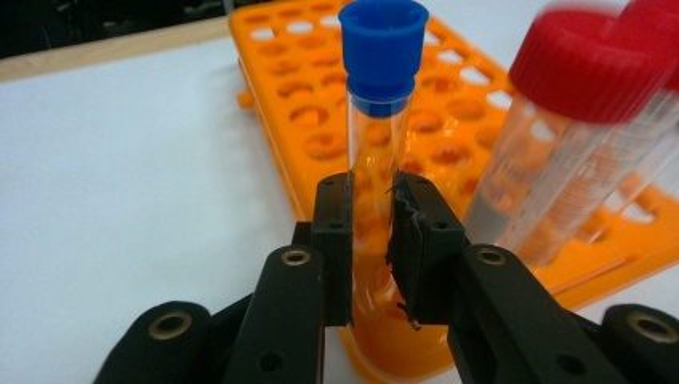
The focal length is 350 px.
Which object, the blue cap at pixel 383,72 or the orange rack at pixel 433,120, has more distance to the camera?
the orange rack
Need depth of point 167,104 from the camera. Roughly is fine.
25 centimetres
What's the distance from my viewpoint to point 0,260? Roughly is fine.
17 centimetres
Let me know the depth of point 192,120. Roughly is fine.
24 centimetres
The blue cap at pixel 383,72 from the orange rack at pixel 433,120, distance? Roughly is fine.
11 centimetres
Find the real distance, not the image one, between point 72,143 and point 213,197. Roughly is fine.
12 centimetres
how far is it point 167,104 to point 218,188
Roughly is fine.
10 centimetres
